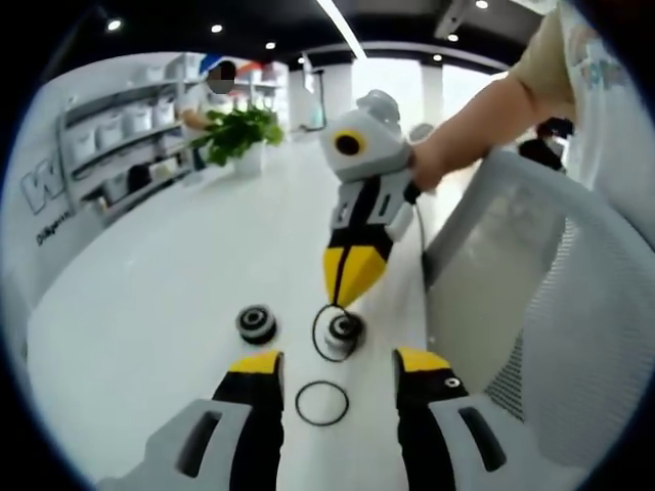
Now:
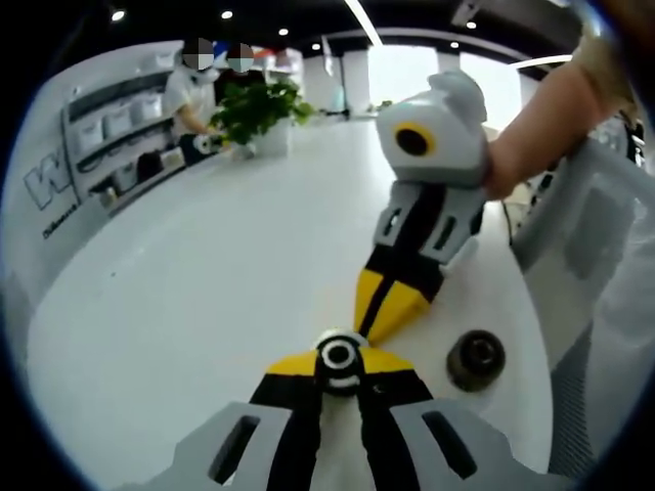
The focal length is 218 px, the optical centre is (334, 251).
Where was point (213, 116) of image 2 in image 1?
[196, 139]
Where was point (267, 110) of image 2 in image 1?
[241, 136]
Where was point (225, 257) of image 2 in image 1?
[200, 261]
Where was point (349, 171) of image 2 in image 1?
[304, 192]
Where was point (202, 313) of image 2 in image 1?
[182, 298]
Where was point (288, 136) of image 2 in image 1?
[261, 158]
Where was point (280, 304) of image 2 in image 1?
[230, 291]
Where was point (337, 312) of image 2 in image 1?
[263, 295]
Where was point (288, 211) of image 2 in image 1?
[247, 228]
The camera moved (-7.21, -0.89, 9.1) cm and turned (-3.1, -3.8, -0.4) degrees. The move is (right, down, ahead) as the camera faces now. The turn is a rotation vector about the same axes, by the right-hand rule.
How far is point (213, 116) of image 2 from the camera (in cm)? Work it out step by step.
Match in image 1: (196, 139)
Lens distortion: too large to triangulate
Depth by eye ≈ 54.5 cm
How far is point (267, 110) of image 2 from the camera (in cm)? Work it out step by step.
Match in image 1: (241, 136)
Lens distortion: too large to triangulate
Depth by eye ≈ 56.2 cm
